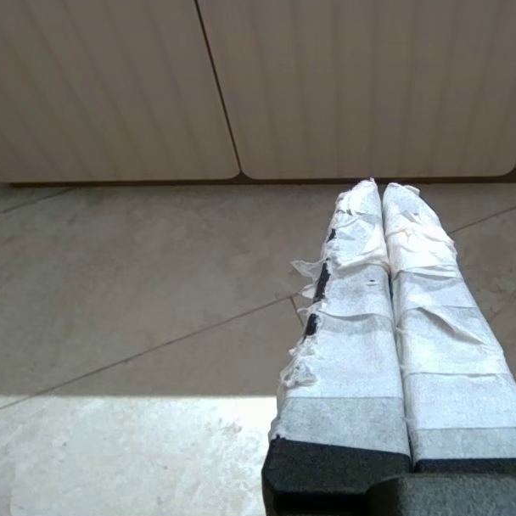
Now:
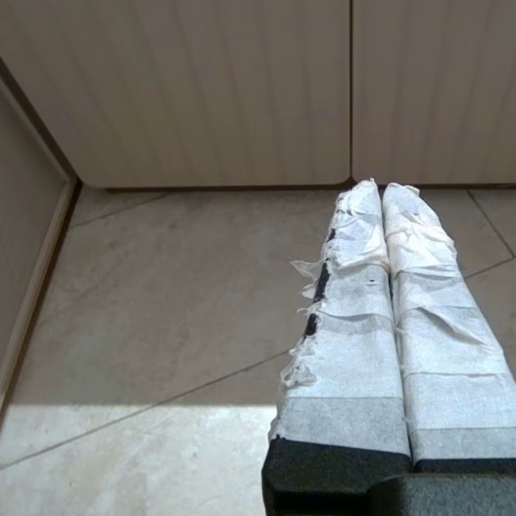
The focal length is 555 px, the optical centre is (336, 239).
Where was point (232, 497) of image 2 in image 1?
[96, 486]
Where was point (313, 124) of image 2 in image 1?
[189, 119]
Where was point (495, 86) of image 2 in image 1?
[359, 80]
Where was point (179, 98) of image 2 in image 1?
[52, 94]
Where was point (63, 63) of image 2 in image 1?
out of view
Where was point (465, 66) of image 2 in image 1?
[324, 61]
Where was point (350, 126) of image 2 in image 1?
[227, 121]
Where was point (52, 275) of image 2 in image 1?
out of view
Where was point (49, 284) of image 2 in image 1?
out of view
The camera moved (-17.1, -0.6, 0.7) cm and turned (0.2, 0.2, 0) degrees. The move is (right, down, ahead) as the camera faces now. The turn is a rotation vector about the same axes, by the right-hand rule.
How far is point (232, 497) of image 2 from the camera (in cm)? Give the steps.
In image 1: (96, 486)
Lens distortion: small
With the camera's turn undone = (96, 486) rotated by (-0.2, -0.2, 0) degrees = (93, 489)
Parallax in x = 93 - 232 = -139 px
Pixels from centre = 93 - 336 = -243 px
Depth = (focal length * move right - pixels from centre * move ahead) / parallax = (555 * (-17.1) - (-243) * 0.7) / (-139) = (-9490.5 - (-170.1)) / (-139) = -9320.4 / (-139) = 67.1 cm
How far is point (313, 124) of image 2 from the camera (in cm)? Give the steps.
In image 1: (189, 119)
Lens distortion: small
With the camera's turn undone = (189, 119) rotated by (-0.2, -0.2, 0) degrees = (187, 121)
Parallax in x = 187 - 313 = -126 px
Pixels from centre = 187 - 336 = -149 px
Depth = (focal length * move right - pixels from centre * move ahead) / parallax = (555 * (-17.1) - (-149) * 0.7) / (-126) = (-9490.5 - (-104.3)) / (-126) = -9386.2 / (-126) = 74.5 cm
